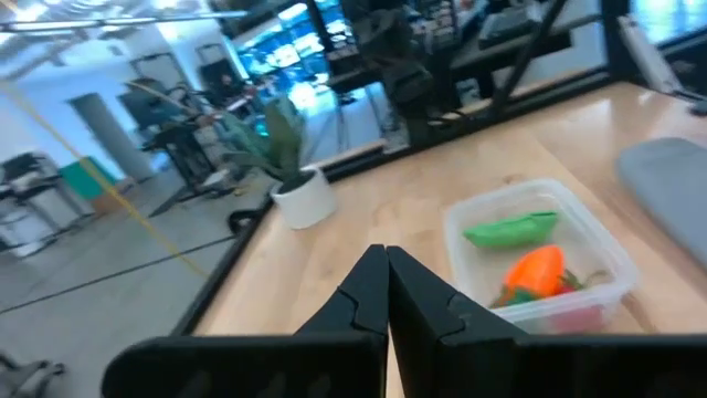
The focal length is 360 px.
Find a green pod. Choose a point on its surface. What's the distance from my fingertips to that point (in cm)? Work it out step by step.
Where the fingertips would meet: at (389, 265), depth ≈ 11.0 cm
Green pod: at (524, 230), depth ≈ 36.3 cm
Forward = object depth - fingertip depth = 36.3 - 11.0 = 25.3 cm
Right of the fingertips ≈ 16.1 cm
Down from the fingertips ≈ 1.0 cm
Total distance = √(forward² + right² + down²) = √(25.3² + 16.1² + 1.0²) = 30.0 cm
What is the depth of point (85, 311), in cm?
283.2
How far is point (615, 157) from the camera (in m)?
0.406
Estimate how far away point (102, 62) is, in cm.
463.3
